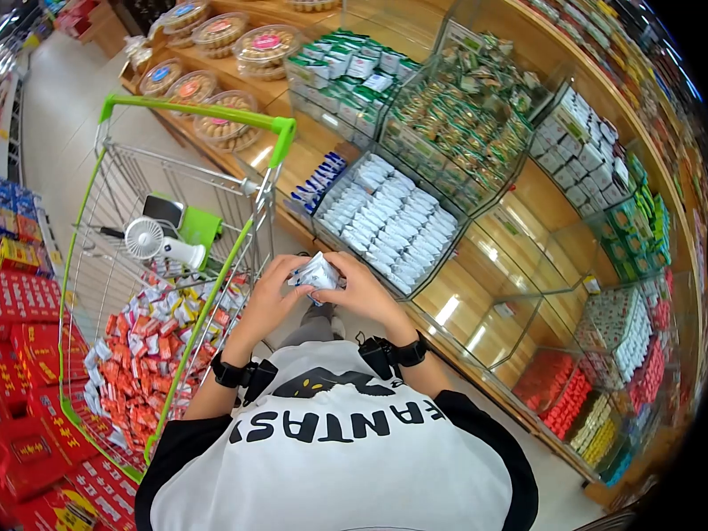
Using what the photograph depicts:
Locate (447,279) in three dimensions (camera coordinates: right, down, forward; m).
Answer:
(0.292, 0.044, 0.811)

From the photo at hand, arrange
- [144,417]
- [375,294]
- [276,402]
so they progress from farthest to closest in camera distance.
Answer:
[144,417] → [375,294] → [276,402]

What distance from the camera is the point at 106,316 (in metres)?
0.60

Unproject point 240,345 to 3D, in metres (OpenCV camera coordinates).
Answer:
(-0.152, 0.112, 0.337)

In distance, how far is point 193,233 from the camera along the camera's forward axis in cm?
58.7

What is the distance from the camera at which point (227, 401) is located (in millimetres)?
326

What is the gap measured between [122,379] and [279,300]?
0.68 meters

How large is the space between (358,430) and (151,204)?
755 mm

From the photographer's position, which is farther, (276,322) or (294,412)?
(276,322)

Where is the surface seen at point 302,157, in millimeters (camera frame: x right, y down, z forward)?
(-162, -353, 824)

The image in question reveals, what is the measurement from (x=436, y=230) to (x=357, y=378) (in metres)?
0.42

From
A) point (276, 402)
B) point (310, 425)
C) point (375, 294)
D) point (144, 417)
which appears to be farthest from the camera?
point (144, 417)

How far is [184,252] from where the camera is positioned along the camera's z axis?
52.6cm

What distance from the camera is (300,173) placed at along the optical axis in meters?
0.79

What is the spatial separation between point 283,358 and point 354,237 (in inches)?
12.02

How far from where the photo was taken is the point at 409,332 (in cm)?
35.4

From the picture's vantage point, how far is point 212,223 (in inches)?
23.26

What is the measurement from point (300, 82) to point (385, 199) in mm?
373

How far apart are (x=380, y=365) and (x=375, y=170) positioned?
45.7 cm

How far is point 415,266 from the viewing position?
61.5cm

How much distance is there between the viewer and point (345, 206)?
0.67 meters

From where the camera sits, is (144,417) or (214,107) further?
(144,417)
